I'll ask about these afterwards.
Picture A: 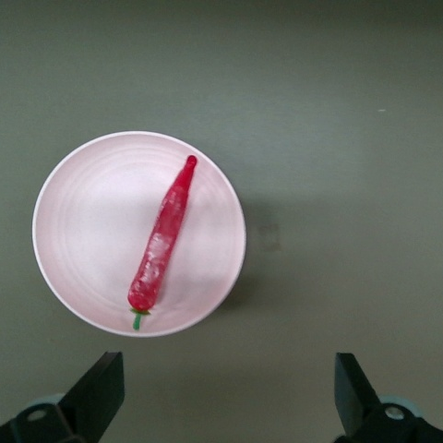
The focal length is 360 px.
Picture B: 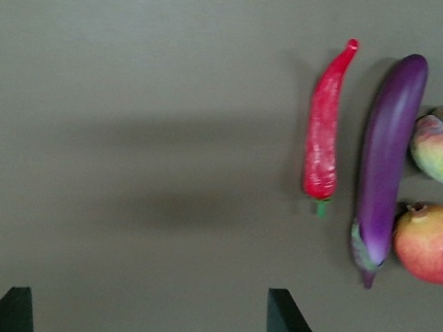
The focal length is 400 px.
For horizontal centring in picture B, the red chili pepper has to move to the left.
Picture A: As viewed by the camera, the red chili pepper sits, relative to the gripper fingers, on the left.
